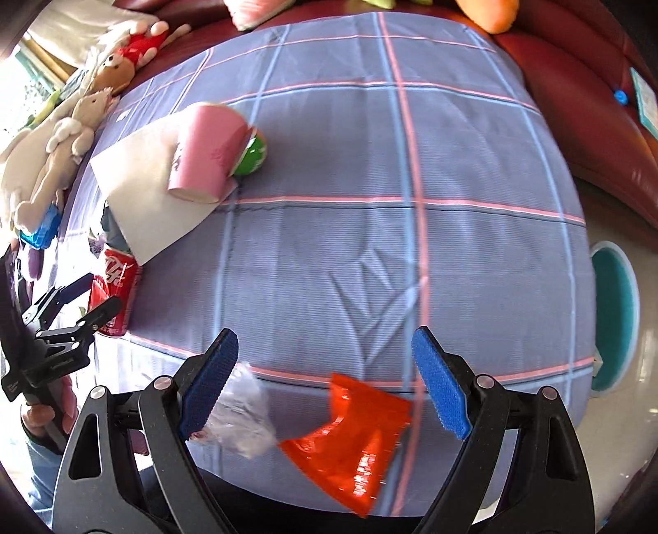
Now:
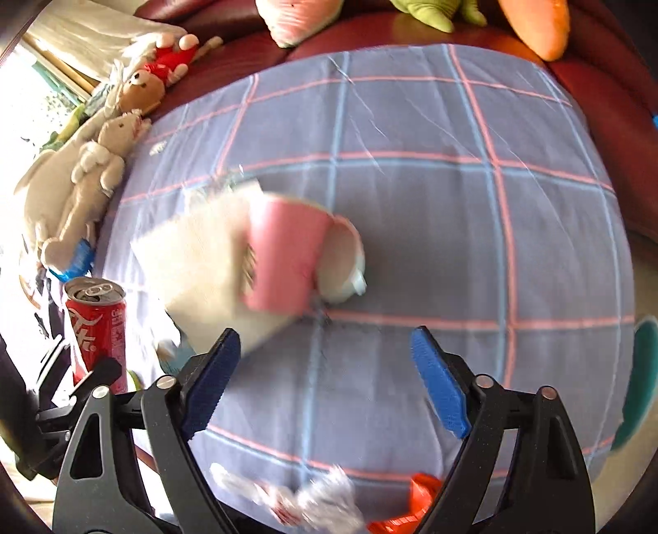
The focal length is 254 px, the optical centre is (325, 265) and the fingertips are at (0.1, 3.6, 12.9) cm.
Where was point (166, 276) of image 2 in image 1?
[112, 180]
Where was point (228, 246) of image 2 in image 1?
[163, 154]
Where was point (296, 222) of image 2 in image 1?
[215, 119]
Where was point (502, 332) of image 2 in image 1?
[408, 206]
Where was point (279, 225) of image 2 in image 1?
[201, 121]
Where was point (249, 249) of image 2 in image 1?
[176, 146]
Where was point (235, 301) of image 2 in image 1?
[163, 197]
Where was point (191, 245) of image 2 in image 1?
[134, 156]
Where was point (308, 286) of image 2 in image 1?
[223, 172]
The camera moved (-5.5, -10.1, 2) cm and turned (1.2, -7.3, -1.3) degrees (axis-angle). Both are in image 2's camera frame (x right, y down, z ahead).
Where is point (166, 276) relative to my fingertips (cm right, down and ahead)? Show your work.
In image 1: (112, 180)
Lens distortion: too large to triangulate
Depth by eye ≈ 19.7 cm
Right of the camera ≈ -14.4 cm
Down from the camera ≈ 1.0 cm
Offset = (right, down, depth) − fingertips = (-14.4, 1.0, 19.7) − (0.1, 3.6, 12.9) = (-14.5, -2.6, 6.8) cm
Between the fingers? no
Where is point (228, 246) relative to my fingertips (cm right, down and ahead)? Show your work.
In image 1: (163, 154)
Lens distortion: too large to triangulate
Depth by eye ≈ 21.5 cm
Right of the camera ≈ -8.7 cm
Down from the camera ≈ -1.7 cm
Offset = (right, down, depth) − fingertips = (-8.7, -1.7, 21.5) − (0.1, 3.6, 12.9) = (-8.8, -5.3, 8.6) cm
Between the fingers? no
